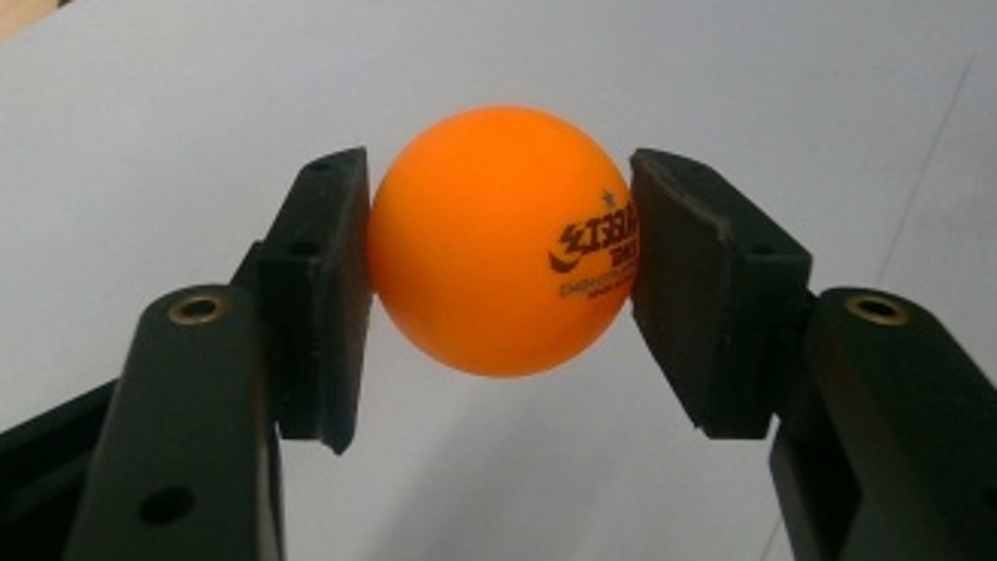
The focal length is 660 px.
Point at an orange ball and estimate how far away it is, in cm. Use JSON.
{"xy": [504, 244], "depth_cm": 8.8}
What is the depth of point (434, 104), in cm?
23.8
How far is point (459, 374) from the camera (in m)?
0.18
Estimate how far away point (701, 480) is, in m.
0.17
